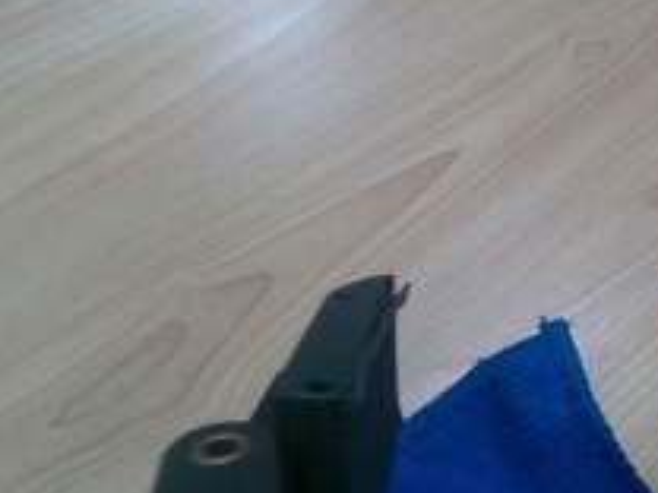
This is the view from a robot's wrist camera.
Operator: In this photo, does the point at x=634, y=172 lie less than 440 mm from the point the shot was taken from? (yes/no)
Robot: Yes.
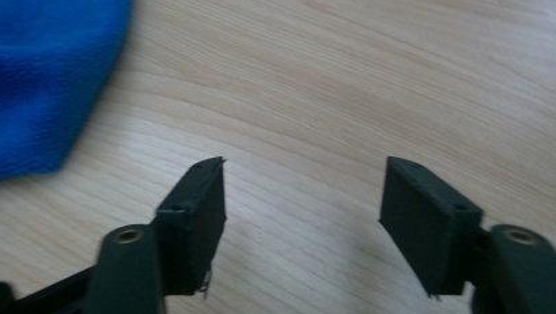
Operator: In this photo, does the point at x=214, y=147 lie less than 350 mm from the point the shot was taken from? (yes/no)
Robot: Yes.
